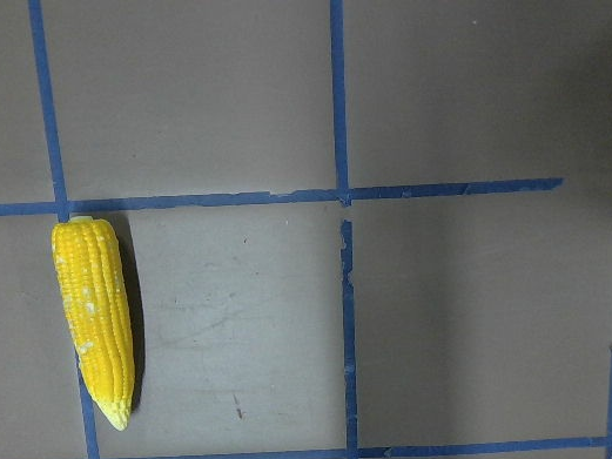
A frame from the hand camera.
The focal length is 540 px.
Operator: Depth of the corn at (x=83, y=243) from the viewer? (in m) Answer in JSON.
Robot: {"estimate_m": 0.424}
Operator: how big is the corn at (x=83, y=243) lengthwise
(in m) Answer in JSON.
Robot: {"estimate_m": 0.180}
